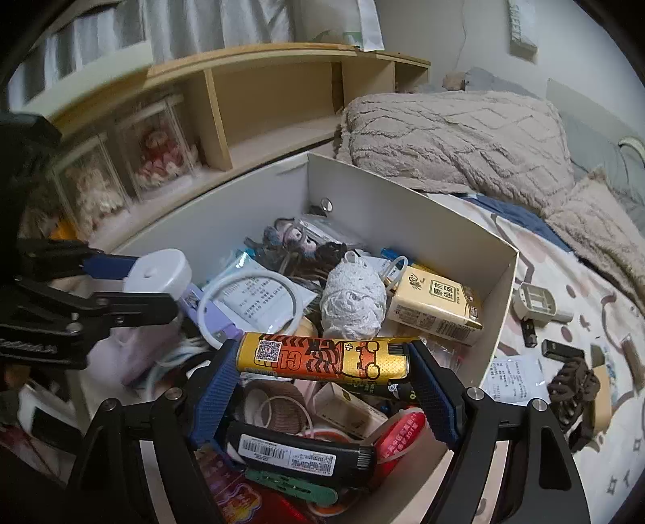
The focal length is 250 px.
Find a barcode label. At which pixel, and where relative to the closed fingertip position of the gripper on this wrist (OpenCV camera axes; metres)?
(298,456), offset (-0.014, 0.054, -0.027)

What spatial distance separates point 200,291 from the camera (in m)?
0.193

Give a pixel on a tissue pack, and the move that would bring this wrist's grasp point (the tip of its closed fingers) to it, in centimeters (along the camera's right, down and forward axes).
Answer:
[435,306], offset (7.9, -1.6, 3.7)

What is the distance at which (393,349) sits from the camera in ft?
0.344

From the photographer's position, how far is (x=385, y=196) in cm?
24.4

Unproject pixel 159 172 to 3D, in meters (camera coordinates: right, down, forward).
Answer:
(-0.366, -0.234, 0.427)

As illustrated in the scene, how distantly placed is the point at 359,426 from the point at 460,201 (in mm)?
421

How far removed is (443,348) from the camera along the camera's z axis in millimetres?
171

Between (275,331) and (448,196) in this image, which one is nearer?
(275,331)

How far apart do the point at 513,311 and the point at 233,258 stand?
35.1 cm

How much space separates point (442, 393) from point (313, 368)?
2.11 inches

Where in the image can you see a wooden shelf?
(282, 93)

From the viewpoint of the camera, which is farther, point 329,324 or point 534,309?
point 534,309

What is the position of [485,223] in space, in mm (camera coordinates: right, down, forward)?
(274, -93, 353)

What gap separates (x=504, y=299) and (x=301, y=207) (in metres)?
0.266

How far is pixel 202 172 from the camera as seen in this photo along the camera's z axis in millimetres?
498

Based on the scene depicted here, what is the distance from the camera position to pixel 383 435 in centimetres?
13.4

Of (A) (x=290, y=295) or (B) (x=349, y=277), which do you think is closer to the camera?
(B) (x=349, y=277)

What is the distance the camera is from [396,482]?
0.093 metres

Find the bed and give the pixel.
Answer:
[564, 290]

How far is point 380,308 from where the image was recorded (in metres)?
0.168
